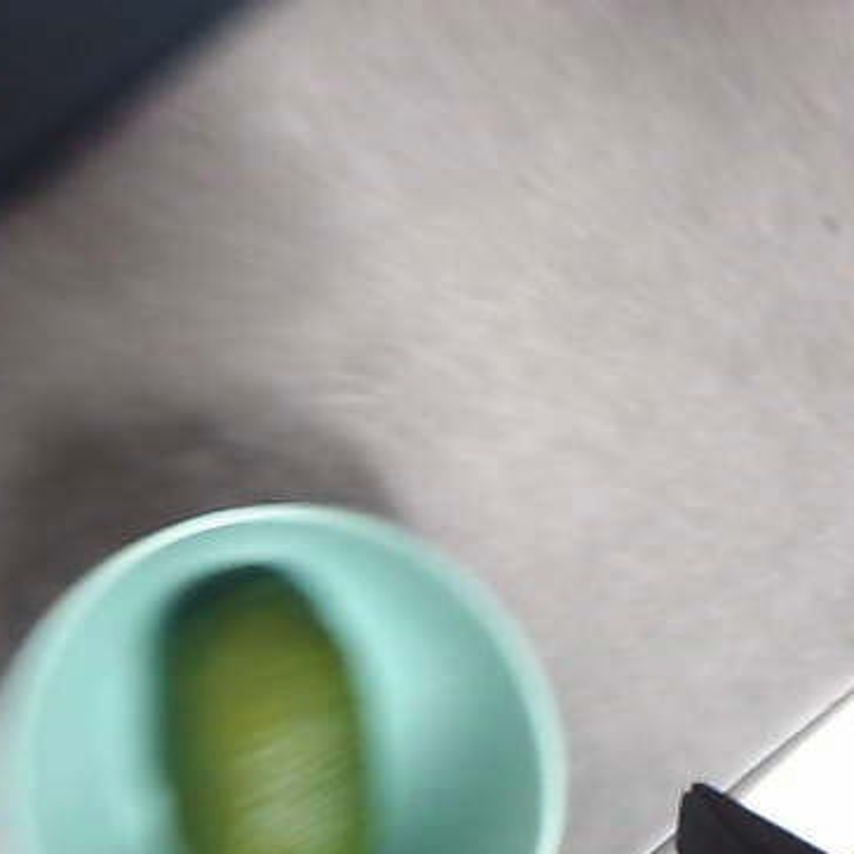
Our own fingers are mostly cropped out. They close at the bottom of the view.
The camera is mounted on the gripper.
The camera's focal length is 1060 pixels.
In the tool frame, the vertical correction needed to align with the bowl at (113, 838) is 7.8 cm down.
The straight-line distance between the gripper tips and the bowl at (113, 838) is 14.0 cm.
